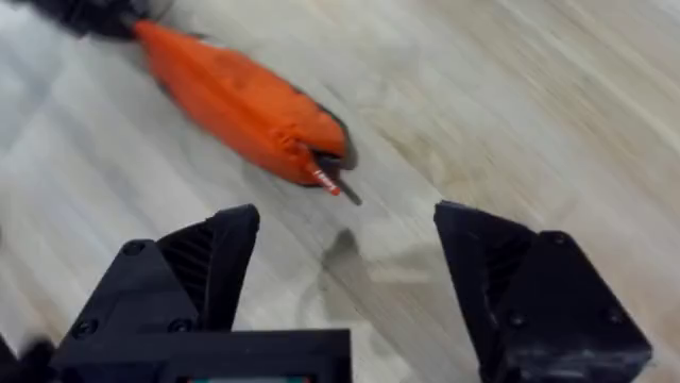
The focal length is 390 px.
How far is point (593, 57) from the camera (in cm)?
37.7
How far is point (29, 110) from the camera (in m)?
0.46
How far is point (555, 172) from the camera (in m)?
0.37
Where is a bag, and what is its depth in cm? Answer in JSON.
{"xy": [239, 101], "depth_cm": 32.6}
